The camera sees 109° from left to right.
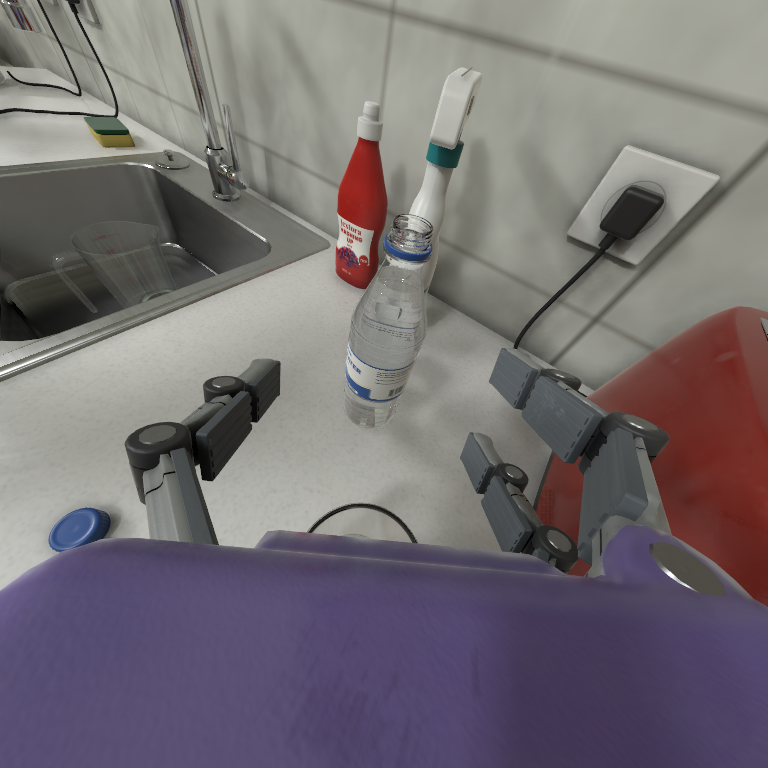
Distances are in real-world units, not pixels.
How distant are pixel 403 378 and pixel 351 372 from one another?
48mm

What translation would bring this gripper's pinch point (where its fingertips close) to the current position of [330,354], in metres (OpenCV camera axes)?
(-0.073, -0.049, 0.227)

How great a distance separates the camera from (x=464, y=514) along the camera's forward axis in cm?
27.7

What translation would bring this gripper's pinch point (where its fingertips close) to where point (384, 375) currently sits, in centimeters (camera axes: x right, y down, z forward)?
(0.1, -1.6, 8.6)

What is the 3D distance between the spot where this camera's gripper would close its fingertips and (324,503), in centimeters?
16.5

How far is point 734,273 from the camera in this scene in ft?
0.90

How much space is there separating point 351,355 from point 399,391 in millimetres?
60

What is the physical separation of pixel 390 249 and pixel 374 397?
132mm

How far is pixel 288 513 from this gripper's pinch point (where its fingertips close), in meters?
0.17

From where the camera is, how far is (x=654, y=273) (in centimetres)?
30.9

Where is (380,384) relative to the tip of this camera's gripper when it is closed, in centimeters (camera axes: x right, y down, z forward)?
(-0.3, -0.8, 9.6)

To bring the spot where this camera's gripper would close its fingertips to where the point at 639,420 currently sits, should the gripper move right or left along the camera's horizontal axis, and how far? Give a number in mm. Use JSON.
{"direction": "right", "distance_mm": 78}

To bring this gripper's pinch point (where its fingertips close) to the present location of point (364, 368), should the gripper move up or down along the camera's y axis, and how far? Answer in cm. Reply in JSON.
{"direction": "up", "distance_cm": 2.2}

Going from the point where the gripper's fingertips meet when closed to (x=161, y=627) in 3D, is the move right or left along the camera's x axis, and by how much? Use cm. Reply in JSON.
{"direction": "left", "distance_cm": 1.7}

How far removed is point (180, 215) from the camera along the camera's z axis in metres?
0.65

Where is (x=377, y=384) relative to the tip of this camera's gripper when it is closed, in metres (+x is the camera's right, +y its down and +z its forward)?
(-0.005, -0.008, 0.096)

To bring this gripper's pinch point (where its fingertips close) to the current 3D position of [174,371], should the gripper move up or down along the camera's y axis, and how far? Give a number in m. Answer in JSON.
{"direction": "up", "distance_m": 0.023}

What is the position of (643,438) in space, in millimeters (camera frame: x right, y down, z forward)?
(72, 15, 76)

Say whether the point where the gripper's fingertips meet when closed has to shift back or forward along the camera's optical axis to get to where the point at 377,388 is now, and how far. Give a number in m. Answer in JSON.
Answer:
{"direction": "forward", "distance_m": 0.101}

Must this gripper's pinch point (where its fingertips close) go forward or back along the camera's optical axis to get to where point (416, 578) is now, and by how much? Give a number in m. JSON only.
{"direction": "back", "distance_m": 0.118}
